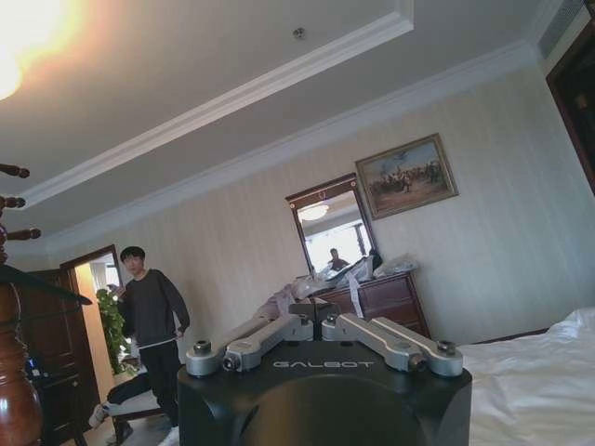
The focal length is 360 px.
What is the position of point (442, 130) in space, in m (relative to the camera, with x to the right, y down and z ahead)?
(1.394, -0.893, 3.370)

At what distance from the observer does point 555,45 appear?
2.824 meters

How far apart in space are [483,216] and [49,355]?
4.961 m

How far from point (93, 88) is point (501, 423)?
2.792 metres

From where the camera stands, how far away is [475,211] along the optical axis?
325.1 cm

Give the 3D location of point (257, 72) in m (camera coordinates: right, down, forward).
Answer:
(-0.276, -1.174, 2.770)

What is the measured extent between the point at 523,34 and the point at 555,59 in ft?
1.191

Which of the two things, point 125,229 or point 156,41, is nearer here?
point 156,41

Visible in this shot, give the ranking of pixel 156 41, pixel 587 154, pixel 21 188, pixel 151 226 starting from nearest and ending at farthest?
1. pixel 156 41
2. pixel 587 154
3. pixel 21 188
4. pixel 151 226

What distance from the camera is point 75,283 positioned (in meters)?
4.849

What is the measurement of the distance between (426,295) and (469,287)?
1.222 ft

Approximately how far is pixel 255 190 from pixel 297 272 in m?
1.003

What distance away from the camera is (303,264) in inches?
147.38

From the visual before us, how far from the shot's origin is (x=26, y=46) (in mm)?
1949

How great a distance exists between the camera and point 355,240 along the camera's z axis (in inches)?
139.65

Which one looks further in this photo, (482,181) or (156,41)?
(482,181)

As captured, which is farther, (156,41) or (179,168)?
(179,168)

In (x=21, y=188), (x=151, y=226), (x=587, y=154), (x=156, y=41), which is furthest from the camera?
(x=151, y=226)

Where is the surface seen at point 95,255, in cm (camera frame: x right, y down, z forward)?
(-254.5, 37.1, 464.9)

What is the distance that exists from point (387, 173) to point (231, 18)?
2.004 m

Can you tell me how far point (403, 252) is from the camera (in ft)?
11.282

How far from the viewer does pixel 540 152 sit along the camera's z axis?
122.26 inches

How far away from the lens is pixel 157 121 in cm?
304.4
